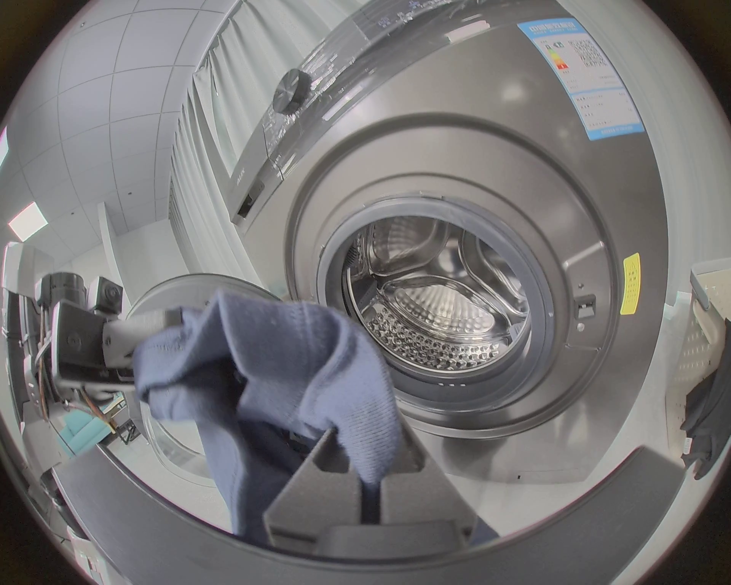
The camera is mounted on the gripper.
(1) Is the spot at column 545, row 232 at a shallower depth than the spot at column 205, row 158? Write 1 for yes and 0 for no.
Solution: 1
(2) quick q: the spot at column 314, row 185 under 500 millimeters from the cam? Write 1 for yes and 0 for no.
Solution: 1
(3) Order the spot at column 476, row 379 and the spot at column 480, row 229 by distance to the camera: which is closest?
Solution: The spot at column 480, row 229
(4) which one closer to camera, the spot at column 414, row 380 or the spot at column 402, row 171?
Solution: The spot at column 402, row 171
